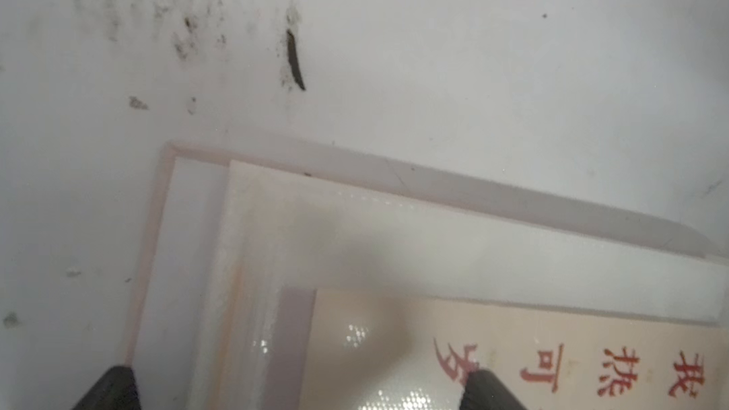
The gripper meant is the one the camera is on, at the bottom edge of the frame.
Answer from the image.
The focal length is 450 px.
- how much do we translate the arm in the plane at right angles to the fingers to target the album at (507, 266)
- right: 5.3 cm, then up: 0.5 cm
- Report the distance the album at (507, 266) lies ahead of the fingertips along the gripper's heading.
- 3.3 cm
